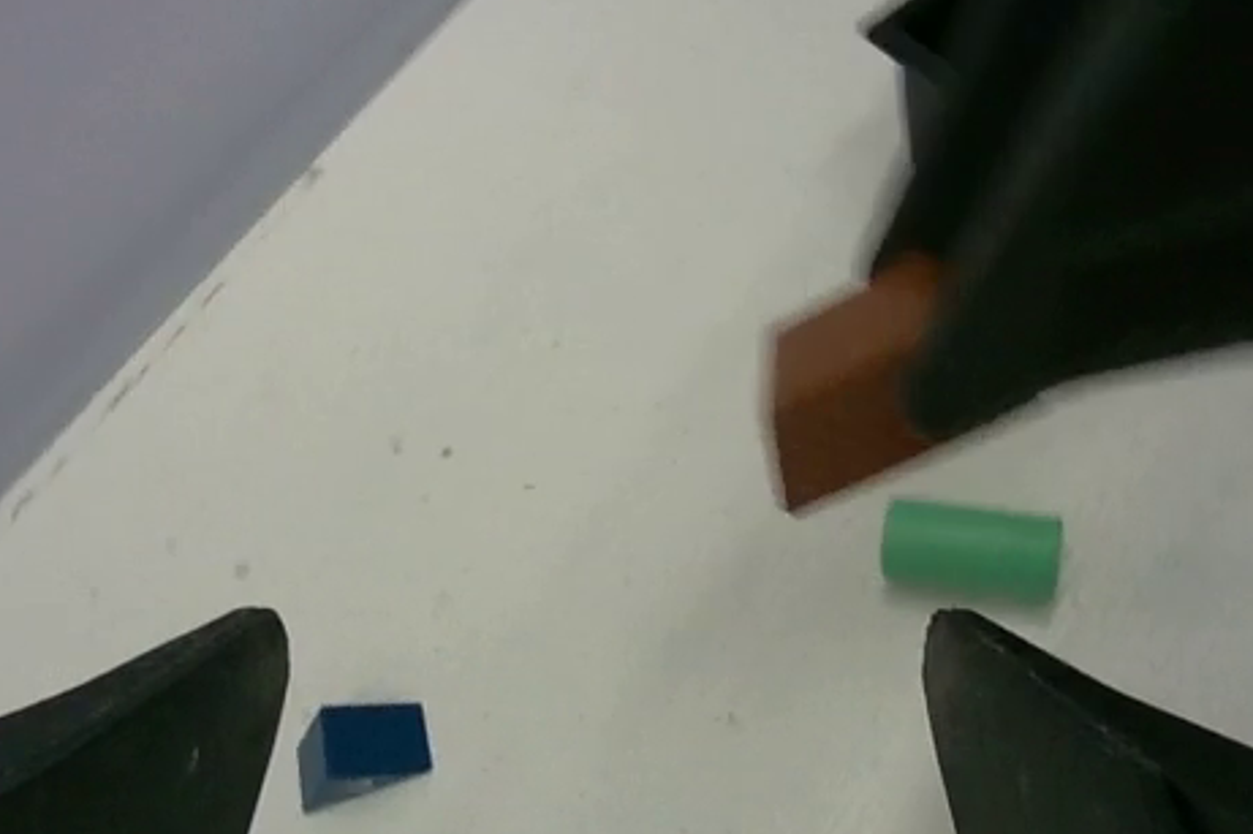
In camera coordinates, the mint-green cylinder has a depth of 370 millimetres.
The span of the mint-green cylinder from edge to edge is 30 millimetres.
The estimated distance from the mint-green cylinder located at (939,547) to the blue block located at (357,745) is 228 millimetres.
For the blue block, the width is 33 millimetres.
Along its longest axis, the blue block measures 50 millimetres.
